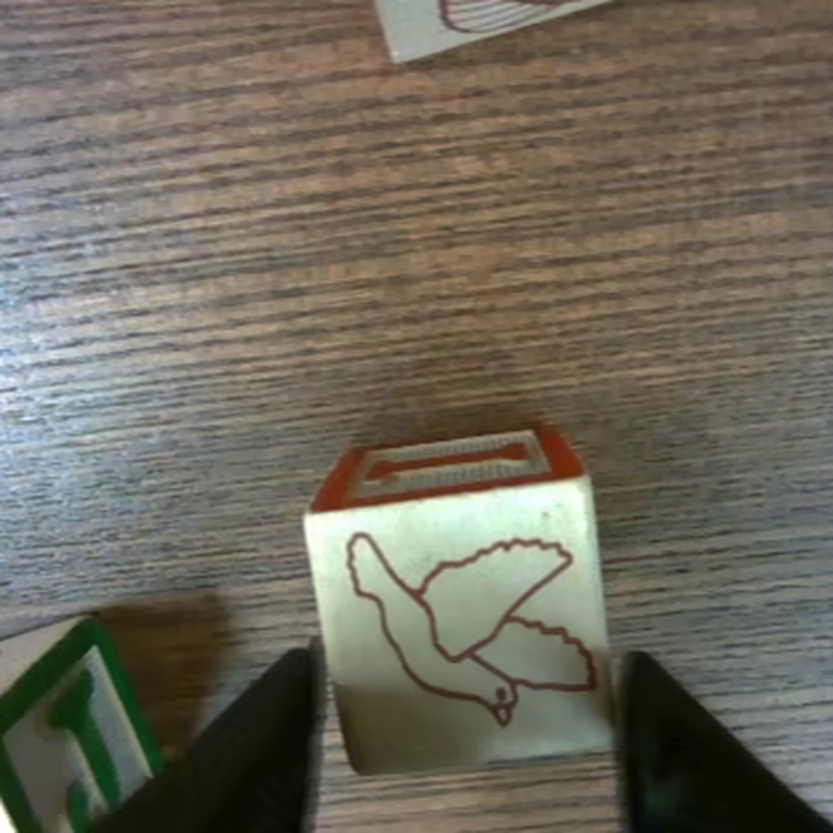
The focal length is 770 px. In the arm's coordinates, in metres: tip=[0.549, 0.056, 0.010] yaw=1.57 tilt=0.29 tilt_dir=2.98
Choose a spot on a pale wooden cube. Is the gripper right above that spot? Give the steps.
Pale wooden cube: at (437, 17)
Going straight down, the gripper lands at: (467, 687)
Error right in the picture ≈ -0.004 m
Error up in the picture ≈ 0.085 m
Picture right, in the arm's axes = (cos(yaw), sin(yaw)) = (cos(1.57), sin(1.57)) = (0.001, 1.000)
Picture up, in the arm's axes = (-sin(yaw), cos(yaw)) = (-1.000, 0.001)
Move = error right × picture right + error up × picture up = -0.004 × (0.001, 1.000) + 0.085 × (-1.000, 0.001) = (-0.085, -0.004) m
New position = tip + move = (0.549, 0.056) + (-0.085, -0.004) = (0.464, 0.052) m
Distance to move = √((-0.085)² + (-0.004)²) = 0.085 m
Lined up (within 0.02 m)? 0.085 ≥ 0.02, so no
